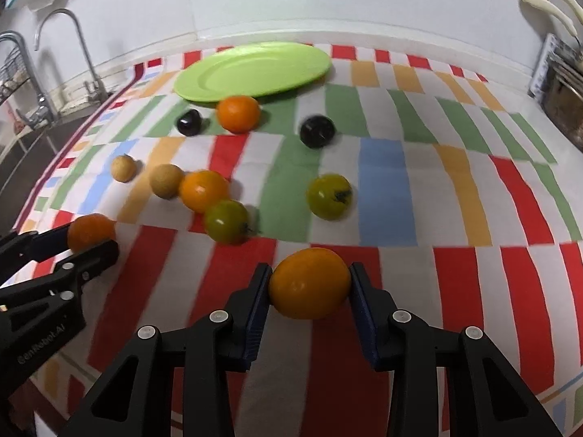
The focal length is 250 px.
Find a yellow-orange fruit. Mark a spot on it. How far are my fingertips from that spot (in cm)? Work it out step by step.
Where the fingertips would meet: at (312, 271), depth ≈ 12.9 cm
Yellow-orange fruit: at (310, 283), depth ≈ 9.4 cm
Ahead = object depth - fingertip depth = 9.4 - 12.9 = -3.5 cm
Right of the fingertips ≈ -0.1 cm
Down from the fingertips ≈ -0.5 cm
Straight-line distance = √(ahead² + right² + down²) = √((-3.5)² + (-0.1)² + (-0.5)²) = 3.5 cm
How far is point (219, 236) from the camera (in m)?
0.141
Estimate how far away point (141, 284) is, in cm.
13.1
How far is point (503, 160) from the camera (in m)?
0.205
